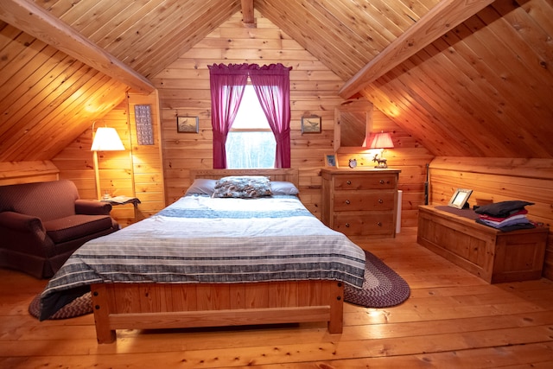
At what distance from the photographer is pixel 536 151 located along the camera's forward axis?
2.34 meters

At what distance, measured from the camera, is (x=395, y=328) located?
5.56 feet

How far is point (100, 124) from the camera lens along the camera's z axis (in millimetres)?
3410

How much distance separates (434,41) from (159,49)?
267 cm

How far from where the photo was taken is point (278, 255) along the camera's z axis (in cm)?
151

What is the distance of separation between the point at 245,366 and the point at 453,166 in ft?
11.0

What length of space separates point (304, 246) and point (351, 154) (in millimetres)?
2516

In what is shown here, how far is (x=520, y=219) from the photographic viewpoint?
7.22 feet

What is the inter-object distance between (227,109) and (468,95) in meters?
2.59

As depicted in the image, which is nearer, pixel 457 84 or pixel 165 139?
pixel 457 84

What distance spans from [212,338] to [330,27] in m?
2.89

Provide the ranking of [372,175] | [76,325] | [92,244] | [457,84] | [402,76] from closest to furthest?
[92,244]
[76,325]
[457,84]
[402,76]
[372,175]

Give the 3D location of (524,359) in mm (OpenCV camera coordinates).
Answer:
(1342, 946, 1432)

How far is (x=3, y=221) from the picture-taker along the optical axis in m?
2.32

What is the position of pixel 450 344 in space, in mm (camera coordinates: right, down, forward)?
(1024, 940, 1553)

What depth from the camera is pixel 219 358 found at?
57.8 inches

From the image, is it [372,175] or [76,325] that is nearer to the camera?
[76,325]

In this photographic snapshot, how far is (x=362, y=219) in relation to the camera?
328 centimetres

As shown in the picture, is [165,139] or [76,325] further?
[165,139]

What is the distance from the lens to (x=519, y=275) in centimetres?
225

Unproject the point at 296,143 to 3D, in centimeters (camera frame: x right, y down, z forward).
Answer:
(28, -56, 364)

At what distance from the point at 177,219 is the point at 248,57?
2434 millimetres

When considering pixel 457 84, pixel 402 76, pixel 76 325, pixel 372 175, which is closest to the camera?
pixel 76 325
